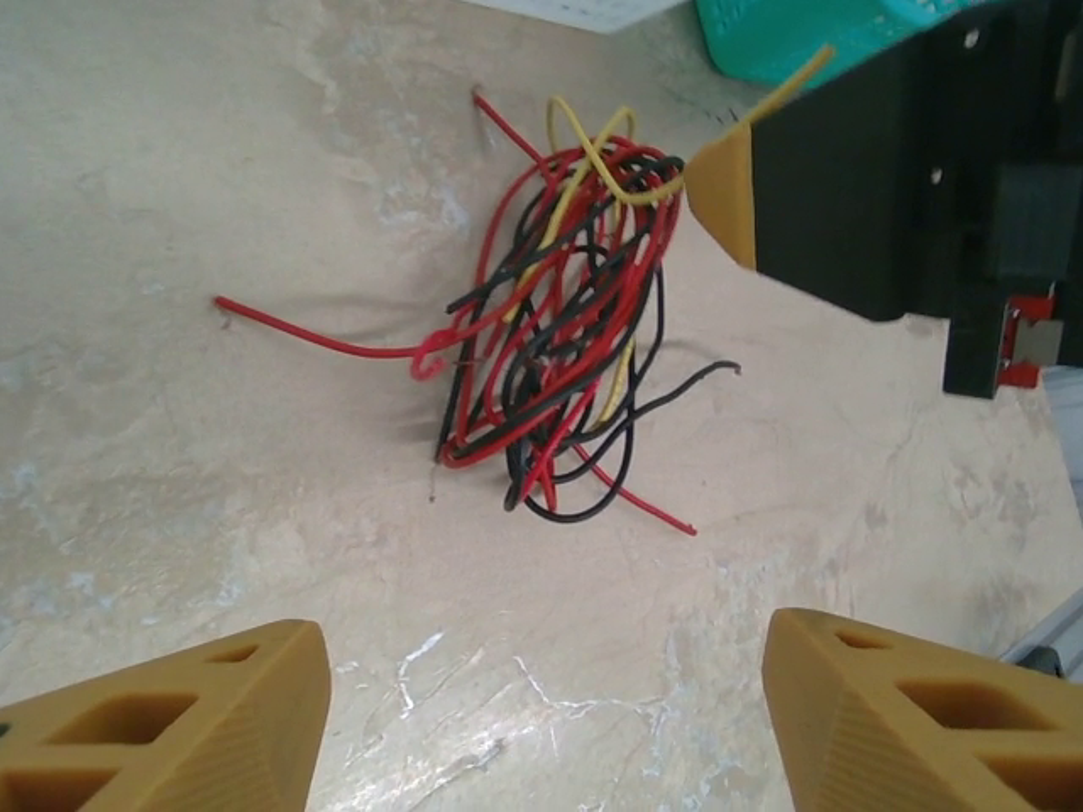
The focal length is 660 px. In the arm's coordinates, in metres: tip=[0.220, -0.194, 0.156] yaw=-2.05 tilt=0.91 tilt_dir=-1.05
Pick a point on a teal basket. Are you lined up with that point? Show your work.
Teal basket: at (762, 41)
Spot straight below the gripper: (282, 607)
Offset right in the image ≈ 0.204 m
Offset up in the image ≈ 0.290 m
Image right, in the arm's axes = (cos(yaw), sin(yaw)) = (cos(-2.05), sin(-2.05)) = (-0.461, -0.887)
Image up, in the arm's axes = (-sin(yaw), cos(yaw)) = (0.887, -0.461)
Move = offset right × image right + offset up × image up = 0.204 × (-0.461, -0.887) + 0.290 × (0.887, -0.461) = (0.163, -0.315) m
New position = tip + move = (0.220, -0.194) + (0.163, -0.315) = (0.383, -0.509) m
Length of the move = √(0.163² + (-0.315)²) = 0.355 m
Lined up (within 0.02 m)? 0.355 ≥ 0.02, so no
